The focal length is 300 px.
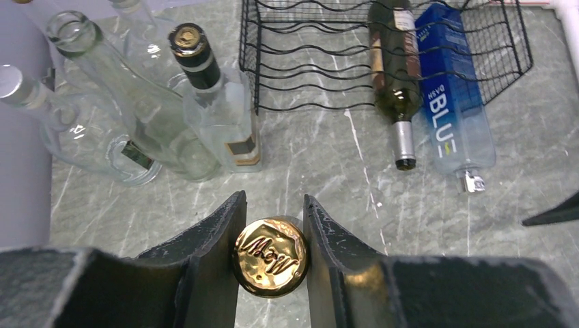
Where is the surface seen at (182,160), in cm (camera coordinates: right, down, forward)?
(-14.1, -0.7, 39.1)

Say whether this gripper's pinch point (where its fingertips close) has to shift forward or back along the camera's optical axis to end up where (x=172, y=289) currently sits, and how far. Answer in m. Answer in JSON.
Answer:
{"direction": "back", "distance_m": 0.096}

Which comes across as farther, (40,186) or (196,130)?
(40,186)

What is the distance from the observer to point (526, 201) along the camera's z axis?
1.515 feet

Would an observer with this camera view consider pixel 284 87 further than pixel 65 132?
Yes

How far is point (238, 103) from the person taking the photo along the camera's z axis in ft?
0.989

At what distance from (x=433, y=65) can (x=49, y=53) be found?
70.2 centimetres

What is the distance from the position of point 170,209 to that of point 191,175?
75mm

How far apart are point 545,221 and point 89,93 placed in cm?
48.8

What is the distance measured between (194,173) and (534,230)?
0.526m

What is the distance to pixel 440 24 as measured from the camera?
1.524 ft

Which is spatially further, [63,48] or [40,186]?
[40,186]

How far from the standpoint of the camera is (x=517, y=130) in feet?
1.626

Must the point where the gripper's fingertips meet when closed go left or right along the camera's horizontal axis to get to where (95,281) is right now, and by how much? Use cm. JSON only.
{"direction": "left", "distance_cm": 1.9}

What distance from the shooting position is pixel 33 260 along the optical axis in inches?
1.32

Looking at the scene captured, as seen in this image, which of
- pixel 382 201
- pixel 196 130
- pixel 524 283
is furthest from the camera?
pixel 382 201

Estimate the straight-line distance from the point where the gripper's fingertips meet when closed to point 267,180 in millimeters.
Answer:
327

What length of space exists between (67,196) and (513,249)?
70.2 centimetres

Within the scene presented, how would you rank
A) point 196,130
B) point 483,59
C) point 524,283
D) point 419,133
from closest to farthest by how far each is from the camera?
point 524,283, point 196,130, point 419,133, point 483,59

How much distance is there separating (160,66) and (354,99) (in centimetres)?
31.1

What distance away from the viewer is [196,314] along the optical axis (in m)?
0.068

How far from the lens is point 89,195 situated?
47.1 cm

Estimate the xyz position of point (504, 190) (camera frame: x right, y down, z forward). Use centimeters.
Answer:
(34.5, 3.9, 46.7)

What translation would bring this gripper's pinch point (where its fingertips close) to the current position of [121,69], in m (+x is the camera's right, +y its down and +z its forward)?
(-0.130, -0.095, 0.087)

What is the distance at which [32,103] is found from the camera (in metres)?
0.273

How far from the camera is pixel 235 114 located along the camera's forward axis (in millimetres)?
305

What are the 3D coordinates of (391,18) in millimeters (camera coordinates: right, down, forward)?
(162, -232, 462)
